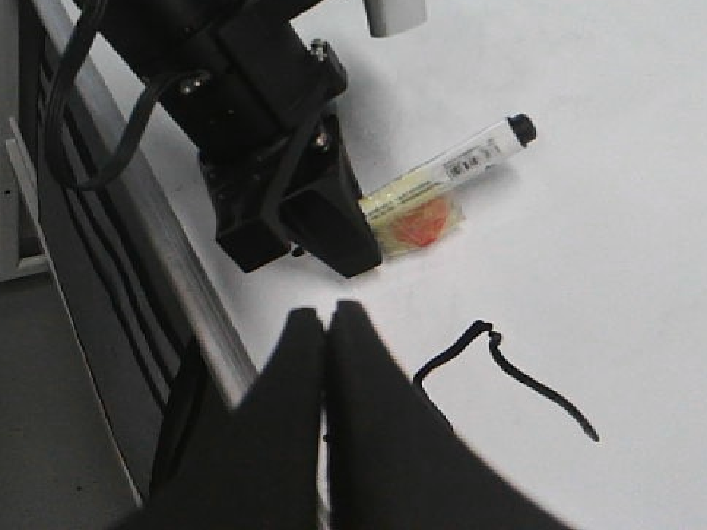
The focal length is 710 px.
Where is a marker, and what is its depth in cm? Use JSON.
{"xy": [488, 149], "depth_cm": 33.6}
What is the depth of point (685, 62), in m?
0.330
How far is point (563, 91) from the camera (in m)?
0.350
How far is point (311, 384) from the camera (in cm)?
8.7
